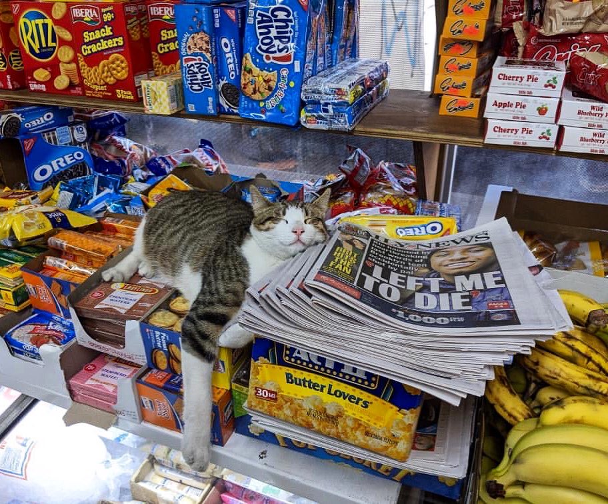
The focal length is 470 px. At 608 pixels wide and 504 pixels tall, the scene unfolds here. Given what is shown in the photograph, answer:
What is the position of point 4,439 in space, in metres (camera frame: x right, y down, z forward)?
(-1.00, 0.63, 1.59)

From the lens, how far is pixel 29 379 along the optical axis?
1.28 meters

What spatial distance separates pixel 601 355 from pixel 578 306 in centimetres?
11

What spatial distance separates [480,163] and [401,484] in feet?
4.22

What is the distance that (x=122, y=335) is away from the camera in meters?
1.20

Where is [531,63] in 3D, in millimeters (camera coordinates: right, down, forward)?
(517, -428, 1078)

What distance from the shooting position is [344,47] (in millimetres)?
1404

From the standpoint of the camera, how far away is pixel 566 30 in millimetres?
1088

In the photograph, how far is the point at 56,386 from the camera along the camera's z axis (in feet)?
4.09

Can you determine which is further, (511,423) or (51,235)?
(51,235)

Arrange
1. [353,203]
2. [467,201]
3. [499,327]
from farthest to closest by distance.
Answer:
[467,201]
[353,203]
[499,327]

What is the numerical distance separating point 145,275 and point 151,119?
3.85ft

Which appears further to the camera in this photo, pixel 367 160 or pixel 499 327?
pixel 367 160

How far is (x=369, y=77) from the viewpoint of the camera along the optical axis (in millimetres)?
1302

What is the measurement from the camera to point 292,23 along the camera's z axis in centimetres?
113

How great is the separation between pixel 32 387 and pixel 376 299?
100 cm

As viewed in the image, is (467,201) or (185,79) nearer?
(185,79)

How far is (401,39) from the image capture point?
1.76 m

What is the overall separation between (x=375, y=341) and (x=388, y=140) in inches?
50.4

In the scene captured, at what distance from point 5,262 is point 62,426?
0.62 meters

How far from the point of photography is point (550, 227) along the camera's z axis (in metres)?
1.48

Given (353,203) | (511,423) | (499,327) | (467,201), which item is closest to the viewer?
(499,327)

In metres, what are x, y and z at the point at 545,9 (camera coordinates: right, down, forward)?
(0.57, -0.57, 1.12)
